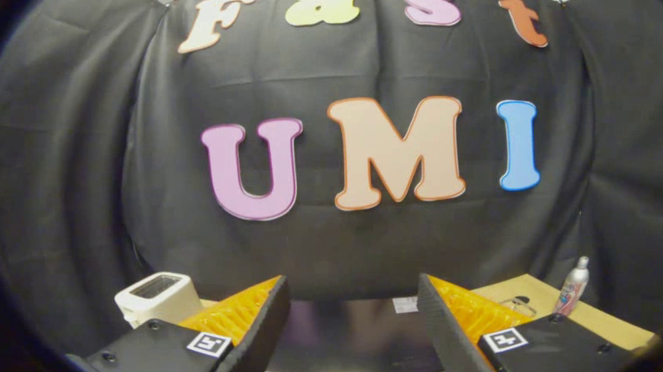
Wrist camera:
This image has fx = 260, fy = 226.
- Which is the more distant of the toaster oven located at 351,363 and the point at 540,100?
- the point at 540,100
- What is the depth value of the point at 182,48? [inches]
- 25.2 inches
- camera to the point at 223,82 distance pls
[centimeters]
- 64.0 centimeters
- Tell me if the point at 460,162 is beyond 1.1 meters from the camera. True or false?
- false
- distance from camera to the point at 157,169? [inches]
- 26.8 inches
